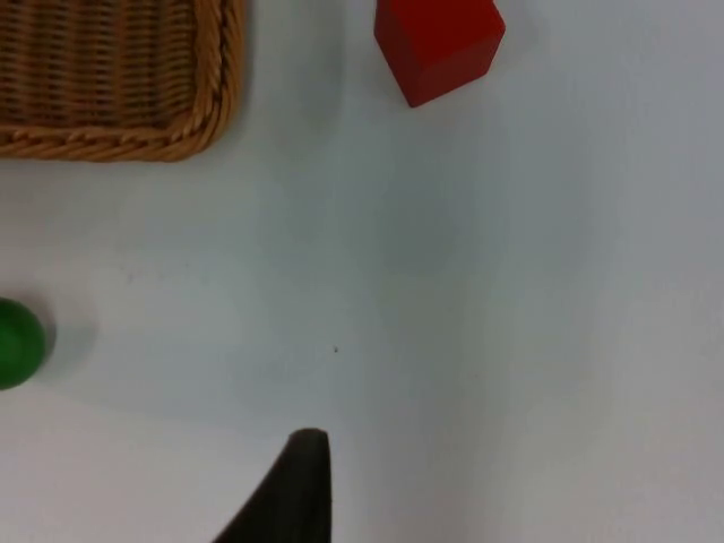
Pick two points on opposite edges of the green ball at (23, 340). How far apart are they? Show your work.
Real size ≈ 3.6 cm
Opposite edges: (23, 306), (23, 382)
Size in the image = 382 - 306 = 76 px
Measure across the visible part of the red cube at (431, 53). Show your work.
Real size ≈ 6.1 cm
Opposite edges: (382, 53), (496, 53)
Size in the image = 496 - 382 = 114 px
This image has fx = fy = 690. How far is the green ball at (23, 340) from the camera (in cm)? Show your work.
Depth = focal length × real size / size in the image = 690 × 3.6 / 76 = 32.7 cm
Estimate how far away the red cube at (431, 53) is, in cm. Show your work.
Depth = focal length × real size / size in the image = 690 × 6.1 / 114 = 36.9 cm
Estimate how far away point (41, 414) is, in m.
0.340
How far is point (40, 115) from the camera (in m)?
0.358
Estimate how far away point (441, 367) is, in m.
0.352
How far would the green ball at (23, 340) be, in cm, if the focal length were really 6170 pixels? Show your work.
Depth = focal length × real size / size in the image = 6170 × 3.6 / 76 = 292.3 cm
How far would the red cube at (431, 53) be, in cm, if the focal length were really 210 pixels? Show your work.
Depth = focal length × real size / size in the image = 210 × 6.1 / 114 = 11.2 cm
